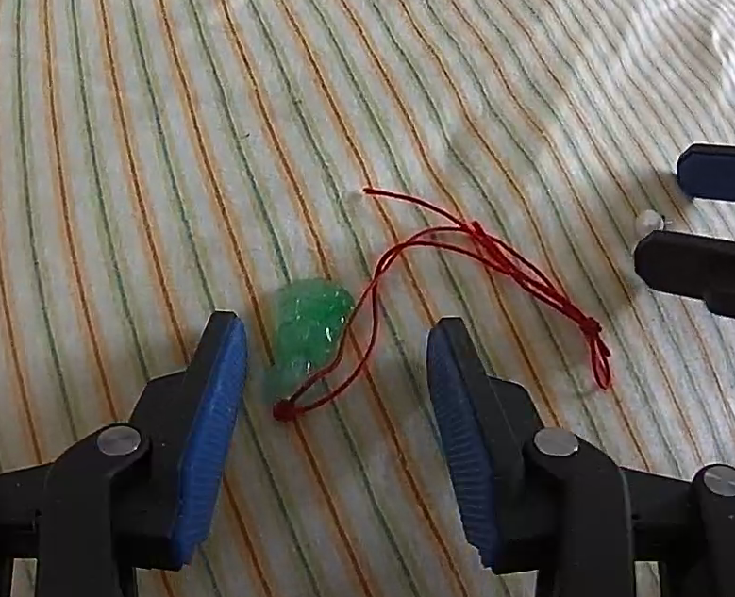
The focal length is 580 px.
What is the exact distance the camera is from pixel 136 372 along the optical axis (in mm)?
120

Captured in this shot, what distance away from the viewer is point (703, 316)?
15.6cm

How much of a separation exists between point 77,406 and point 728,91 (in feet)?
0.818

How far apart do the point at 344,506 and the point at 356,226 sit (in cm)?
6.7

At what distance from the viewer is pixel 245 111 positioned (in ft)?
0.490

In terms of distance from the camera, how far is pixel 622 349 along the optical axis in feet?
0.480

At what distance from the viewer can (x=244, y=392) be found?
124 millimetres

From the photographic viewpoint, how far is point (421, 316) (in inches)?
5.45

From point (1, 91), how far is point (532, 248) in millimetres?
156

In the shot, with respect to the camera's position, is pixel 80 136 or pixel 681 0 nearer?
pixel 80 136

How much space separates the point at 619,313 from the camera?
150mm

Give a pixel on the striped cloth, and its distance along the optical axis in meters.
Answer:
(518, 41), 0.179 meters

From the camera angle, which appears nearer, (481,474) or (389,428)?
(481,474)

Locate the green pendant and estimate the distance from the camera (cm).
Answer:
(309,335), 13.1 cm

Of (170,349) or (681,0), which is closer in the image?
(170,349)

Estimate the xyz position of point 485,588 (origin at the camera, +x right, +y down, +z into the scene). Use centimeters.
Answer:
(2.7, 6.7, 11.9)

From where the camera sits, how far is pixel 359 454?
0.125 meters

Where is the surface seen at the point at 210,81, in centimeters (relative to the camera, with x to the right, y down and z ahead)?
(-4.4, -6.0, 15.0)
